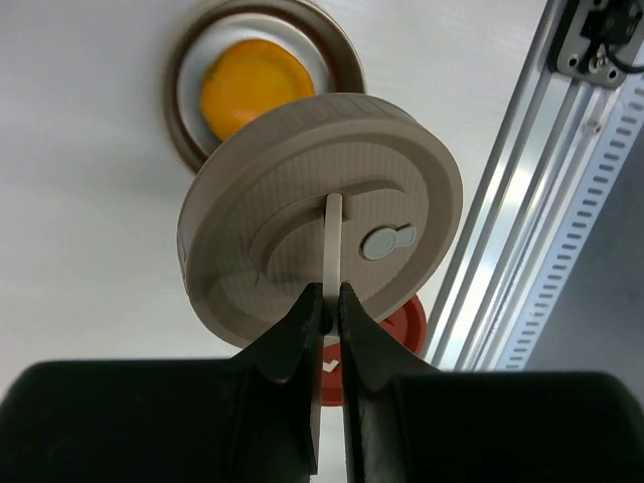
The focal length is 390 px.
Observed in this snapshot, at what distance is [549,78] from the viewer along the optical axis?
0.30 metres

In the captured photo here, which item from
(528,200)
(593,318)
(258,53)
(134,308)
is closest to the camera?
(258,53)

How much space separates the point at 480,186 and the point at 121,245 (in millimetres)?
278

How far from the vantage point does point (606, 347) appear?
45.0 cm

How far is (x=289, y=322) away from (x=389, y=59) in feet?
0.73

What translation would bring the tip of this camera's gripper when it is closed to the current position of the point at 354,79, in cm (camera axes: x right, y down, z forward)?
(1.5, -11.6, 8.4)

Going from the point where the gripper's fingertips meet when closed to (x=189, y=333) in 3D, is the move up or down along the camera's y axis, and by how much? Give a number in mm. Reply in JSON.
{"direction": "down", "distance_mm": 53}

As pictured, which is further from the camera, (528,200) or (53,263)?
(528,200)

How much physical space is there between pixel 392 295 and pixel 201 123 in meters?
0.16

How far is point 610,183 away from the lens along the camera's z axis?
35.2 centimetres

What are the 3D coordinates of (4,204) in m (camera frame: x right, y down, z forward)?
(-0.200, -0.023, 0.241)

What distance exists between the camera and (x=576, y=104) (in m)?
0.31

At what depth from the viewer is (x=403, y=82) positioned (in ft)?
0.89

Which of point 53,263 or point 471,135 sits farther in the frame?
point 471,135

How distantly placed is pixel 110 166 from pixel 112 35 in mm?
76

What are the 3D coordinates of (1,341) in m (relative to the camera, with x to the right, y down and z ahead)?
(-0.231, 0.070, 0.276)

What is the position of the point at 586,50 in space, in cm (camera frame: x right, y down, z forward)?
(19.2, -14.2, 28.8)

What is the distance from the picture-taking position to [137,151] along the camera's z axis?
0.813 feet

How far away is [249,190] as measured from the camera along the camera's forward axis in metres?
0.12

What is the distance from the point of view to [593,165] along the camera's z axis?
33.9 centimetres

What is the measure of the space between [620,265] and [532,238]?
0.413 ft

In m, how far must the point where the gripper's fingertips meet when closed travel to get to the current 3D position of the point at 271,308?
0.03

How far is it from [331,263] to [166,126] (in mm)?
170

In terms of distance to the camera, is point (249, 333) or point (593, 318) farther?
point (593, 318)

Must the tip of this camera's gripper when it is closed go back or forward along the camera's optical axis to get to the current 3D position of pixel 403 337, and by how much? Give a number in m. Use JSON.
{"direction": "forward", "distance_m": 0.142}

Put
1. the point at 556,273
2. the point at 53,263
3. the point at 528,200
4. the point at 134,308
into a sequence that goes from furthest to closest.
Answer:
the point at 556,273, the point at 528,200, the point at 134,308, the point at 53,263

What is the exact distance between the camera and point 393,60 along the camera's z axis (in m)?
0.26
